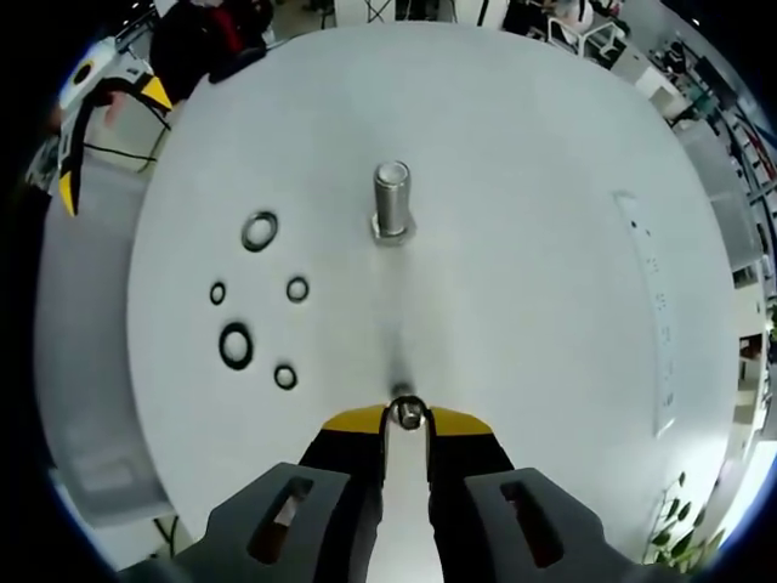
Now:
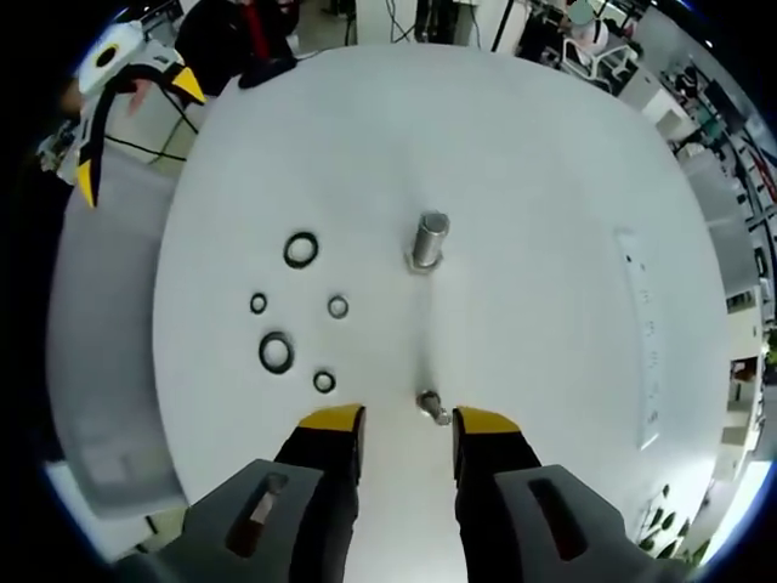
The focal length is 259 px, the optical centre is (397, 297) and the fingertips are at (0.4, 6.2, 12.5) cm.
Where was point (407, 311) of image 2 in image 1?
[375, 289]
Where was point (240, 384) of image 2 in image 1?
[206, 383]
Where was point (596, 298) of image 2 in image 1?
[598, 267]
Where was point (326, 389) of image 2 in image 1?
[287, 384]
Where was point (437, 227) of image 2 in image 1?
[394, 178]
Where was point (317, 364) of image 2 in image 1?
[278, 357]
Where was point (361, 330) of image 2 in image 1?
[324, 315]
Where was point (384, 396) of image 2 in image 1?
[352, 391]
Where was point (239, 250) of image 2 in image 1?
[200, 240]
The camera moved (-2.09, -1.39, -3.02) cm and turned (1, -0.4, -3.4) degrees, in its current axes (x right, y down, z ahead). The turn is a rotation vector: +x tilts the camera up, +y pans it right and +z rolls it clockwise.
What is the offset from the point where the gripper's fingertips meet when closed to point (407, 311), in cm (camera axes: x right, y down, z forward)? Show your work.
Same point in image 1: (375, 289)
Lens distortion: small
With the camera's turn undone = (375, 289) rotated by (-1, 0.4, 3.4) degrees = (377, 292)
Shift in x = 377 − 407 = -30 px
Pixels from centre = 377 − 397 = -20 px
Depth = (focal length × move right − pixels from centre × move ahead) ÷ shift = (259 × (-2.09) − (-20) × (-3.02)) ÷ (-30) = (-541.31 − 60.4) ÷ (-30) = -601.71 ÷ (-30) = 20.1 cm
Right of the camera = (x − centre x) × depth ÷ focal length = (407 − 397) × 20.1 ÷ 259 = 0.8 cm
Down from the camera = (y − centre y) × depth ÷ focal length = (311 − 297) × 20.1 ÷ 259 = 1.1 cm
From the fingertips = (right, down, depth) − fingertips = (0.8, 1.1, 20.1) − (0.4, 6.2, 12.5) = (0.4, -5.1, 7.6) cm
Would closing now pinch that exact spot? no
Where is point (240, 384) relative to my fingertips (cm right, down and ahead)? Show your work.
Same point in image 1: (206, 383)
Lens distortion: too large to triangulate
Depth by eye ≈ 18.6 cm
Right of the camera ≈ -13.6 cm
Down from the camera ≈ 7.6 cm
From the fingertips = (right, down, depth) − fingertips = (-13.6, 7.6, 18.6) − (0.4, 6.2, 12.5) = (-14.0, 1.4, 6.1) cm
Would closing now pinch that exact spot? no
